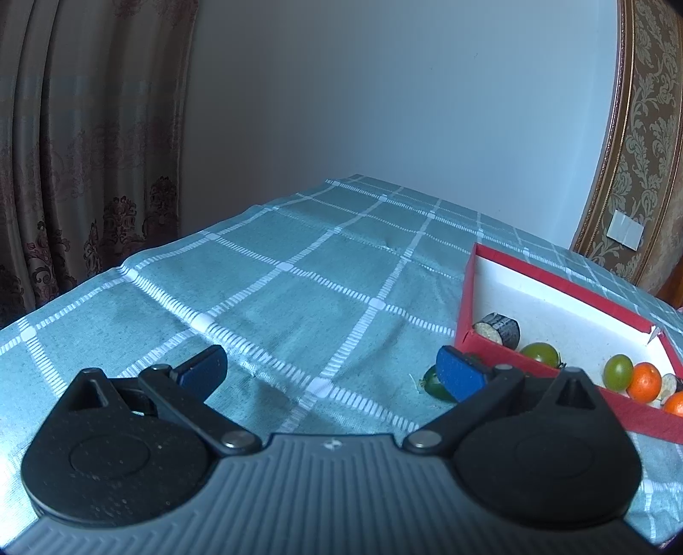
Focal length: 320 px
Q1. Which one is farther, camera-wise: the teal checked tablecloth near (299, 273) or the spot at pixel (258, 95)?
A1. the spot at pixel (258, 95)

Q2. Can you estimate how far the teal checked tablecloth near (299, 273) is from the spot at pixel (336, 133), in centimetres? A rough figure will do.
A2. 65 cm

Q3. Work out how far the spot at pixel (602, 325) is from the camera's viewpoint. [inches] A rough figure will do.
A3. 11 in

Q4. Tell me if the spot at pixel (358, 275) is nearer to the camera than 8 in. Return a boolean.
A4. false

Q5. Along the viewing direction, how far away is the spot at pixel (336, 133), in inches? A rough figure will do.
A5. 32 in

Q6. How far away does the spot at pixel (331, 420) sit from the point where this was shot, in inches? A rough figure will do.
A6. 6 in

